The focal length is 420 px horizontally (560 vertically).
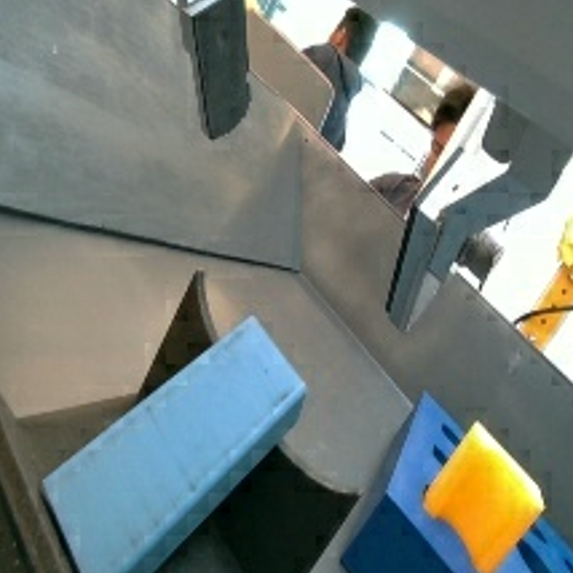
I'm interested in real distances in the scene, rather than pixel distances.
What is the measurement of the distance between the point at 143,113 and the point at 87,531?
32.7 cm

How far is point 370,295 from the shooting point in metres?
0.62

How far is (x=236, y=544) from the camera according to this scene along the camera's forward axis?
0.21 meters

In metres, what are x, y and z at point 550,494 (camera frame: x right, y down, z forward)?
(0.321, 0.189, 0.505)

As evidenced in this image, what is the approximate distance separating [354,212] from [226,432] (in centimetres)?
51.6

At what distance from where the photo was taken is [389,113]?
253.5 centimetres

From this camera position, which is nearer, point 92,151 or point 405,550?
point 405,550

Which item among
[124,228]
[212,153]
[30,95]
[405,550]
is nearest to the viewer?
[405,550]

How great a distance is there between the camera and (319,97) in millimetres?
1534

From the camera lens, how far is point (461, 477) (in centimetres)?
26.8

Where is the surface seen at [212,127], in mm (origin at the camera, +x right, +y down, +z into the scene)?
(-28, -46, 161)

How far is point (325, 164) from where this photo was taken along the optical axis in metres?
0.68

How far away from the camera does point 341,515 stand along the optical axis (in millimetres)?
183

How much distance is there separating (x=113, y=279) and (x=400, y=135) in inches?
94.92

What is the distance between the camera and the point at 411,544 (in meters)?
0.25

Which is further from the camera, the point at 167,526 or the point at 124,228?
the point at 124,228

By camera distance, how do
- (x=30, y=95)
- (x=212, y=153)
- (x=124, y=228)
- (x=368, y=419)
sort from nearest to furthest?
(x=30, y=95) < (x=124, y=228) < (x=368, y=419) < (x=212, y=153)

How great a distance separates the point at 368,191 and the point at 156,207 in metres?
0.36

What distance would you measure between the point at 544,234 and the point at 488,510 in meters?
2.09

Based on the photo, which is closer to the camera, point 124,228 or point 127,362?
point 127,362

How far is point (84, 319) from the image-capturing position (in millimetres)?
269

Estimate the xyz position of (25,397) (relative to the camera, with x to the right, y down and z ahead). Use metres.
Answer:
(-0.128, 0.041, 0.204)
